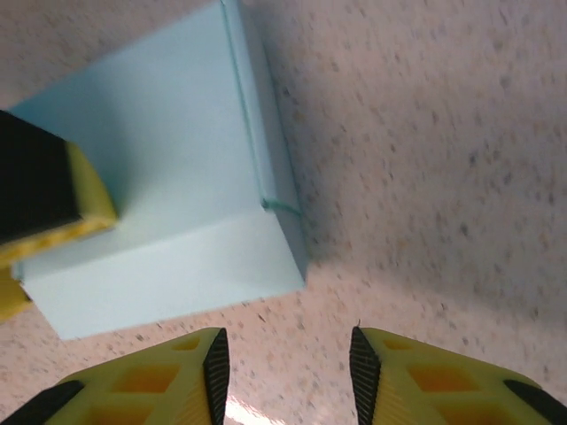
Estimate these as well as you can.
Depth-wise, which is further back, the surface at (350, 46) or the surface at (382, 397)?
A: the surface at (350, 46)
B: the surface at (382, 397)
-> A
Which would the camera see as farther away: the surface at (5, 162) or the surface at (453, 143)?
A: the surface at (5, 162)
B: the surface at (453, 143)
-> B
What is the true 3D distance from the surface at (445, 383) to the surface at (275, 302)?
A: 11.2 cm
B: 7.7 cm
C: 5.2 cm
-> A
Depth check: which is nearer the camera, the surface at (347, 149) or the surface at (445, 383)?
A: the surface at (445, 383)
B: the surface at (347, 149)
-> A
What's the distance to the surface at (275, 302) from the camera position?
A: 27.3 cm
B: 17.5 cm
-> B
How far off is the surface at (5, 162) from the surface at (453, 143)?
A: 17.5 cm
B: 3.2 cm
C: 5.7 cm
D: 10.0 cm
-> A
